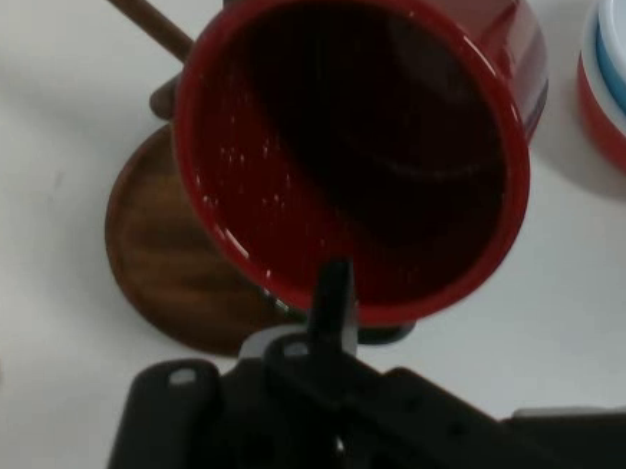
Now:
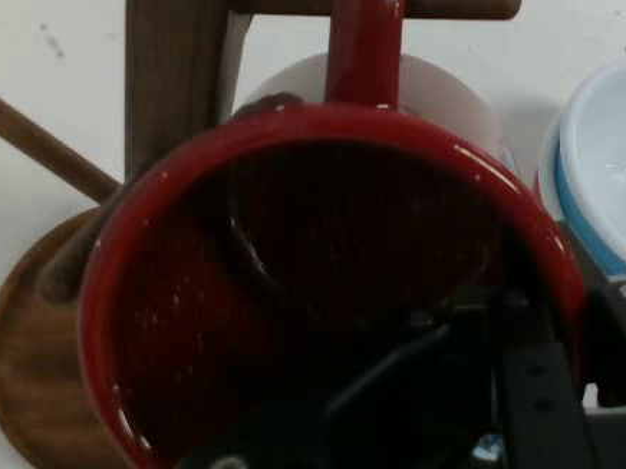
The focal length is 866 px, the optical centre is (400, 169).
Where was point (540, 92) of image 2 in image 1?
out of view
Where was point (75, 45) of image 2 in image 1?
out of view
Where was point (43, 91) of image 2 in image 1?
hidden
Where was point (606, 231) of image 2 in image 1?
out of view
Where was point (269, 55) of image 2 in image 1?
out of view
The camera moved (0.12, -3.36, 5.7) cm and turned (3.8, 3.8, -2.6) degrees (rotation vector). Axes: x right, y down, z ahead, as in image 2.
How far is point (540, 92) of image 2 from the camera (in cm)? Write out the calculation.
Match in image 1: out of view, so can't triangulate
Depth by eye ~ 55.9 cm
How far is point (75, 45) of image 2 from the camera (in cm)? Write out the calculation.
Match in image 1: out of view, so can't triangulate
Depth by eye ~ 47.1 cm
